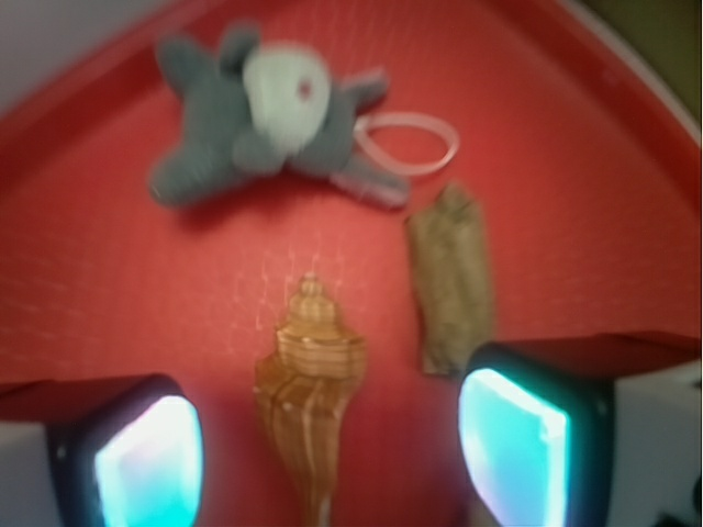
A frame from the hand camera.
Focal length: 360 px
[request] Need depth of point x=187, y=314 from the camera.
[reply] Estimated at 11.6 centimeters.
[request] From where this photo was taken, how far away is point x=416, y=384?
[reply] Around 11.6 centimeters.
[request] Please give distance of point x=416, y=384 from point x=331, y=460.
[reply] Roughly 4.2 centimeters in a straight line.
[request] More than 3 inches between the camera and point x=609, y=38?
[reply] yes
